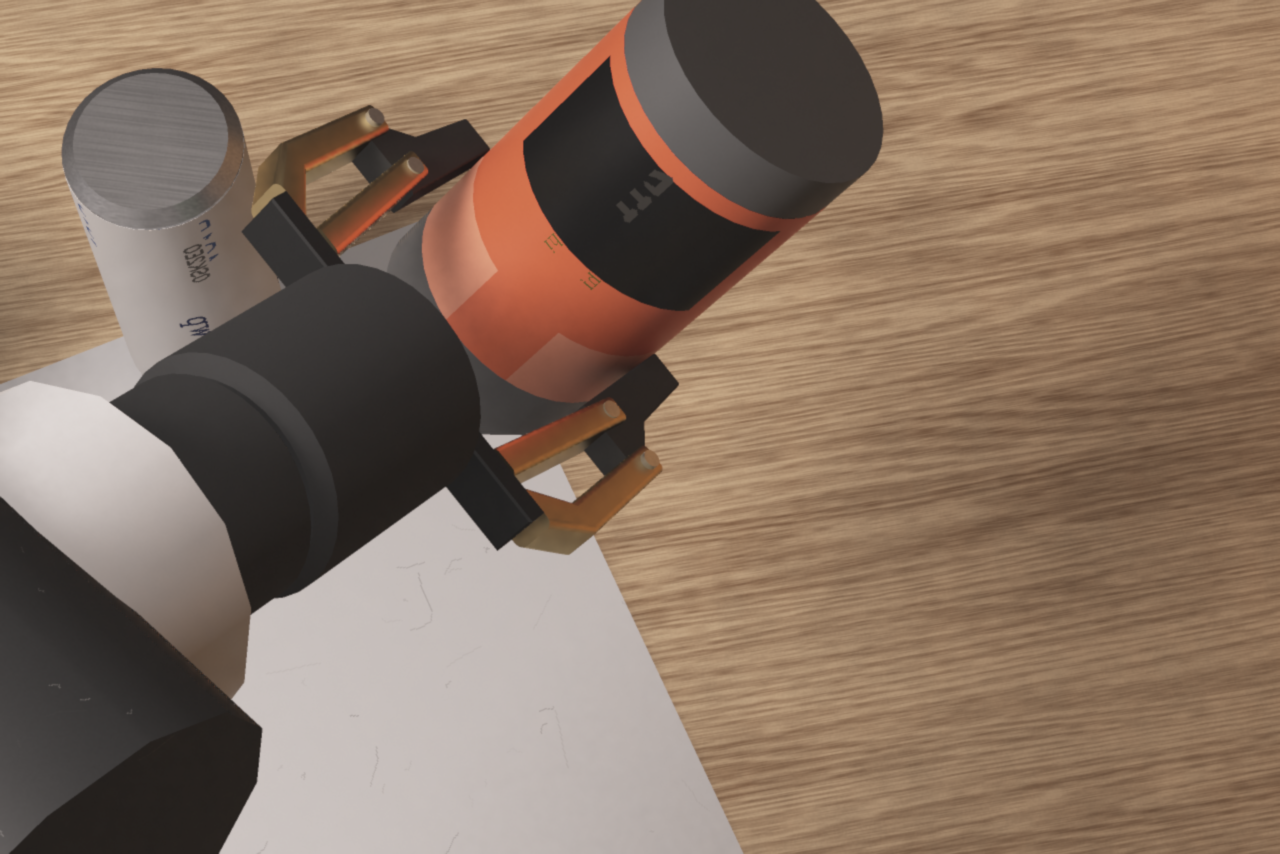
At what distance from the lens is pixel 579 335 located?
2.279ft

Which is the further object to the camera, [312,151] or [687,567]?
[687,567]

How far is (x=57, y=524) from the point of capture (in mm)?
531

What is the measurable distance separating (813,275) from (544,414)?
27.6cm

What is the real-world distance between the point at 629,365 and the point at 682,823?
23.9cm

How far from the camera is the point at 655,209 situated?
663 millimetres

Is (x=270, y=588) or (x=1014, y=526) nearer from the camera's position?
(x=270, y=588)

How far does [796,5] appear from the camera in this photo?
0.69m

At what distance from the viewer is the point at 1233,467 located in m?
0.95

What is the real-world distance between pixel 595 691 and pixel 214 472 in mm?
359

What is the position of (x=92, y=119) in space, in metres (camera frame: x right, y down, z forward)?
(-0.159, -0.090, 0.849)

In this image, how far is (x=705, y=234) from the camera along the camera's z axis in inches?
26.21

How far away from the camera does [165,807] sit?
1.690 ft

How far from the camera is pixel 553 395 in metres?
0.71

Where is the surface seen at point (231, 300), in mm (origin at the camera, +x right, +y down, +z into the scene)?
(-126, -39, 898)

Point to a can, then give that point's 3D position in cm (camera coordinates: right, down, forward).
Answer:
(166, 207), at (-13.6, -6.3, 83.8)

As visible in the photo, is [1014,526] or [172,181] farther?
[1014,526]

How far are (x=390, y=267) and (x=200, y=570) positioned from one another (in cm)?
18.9
